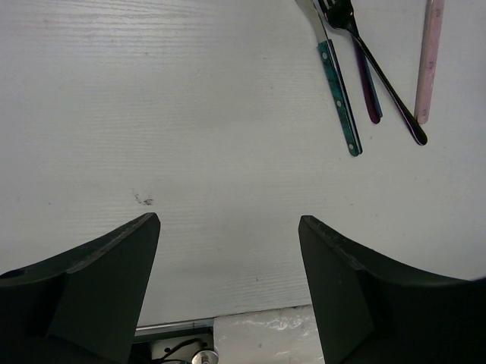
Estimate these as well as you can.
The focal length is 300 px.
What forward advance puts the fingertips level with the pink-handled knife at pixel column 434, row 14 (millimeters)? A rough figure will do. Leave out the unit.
225
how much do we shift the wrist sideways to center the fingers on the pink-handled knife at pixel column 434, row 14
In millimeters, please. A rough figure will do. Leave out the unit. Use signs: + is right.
191
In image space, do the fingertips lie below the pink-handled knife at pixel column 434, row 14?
yes
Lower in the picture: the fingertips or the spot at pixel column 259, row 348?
the spot at pixel column 259, row 348
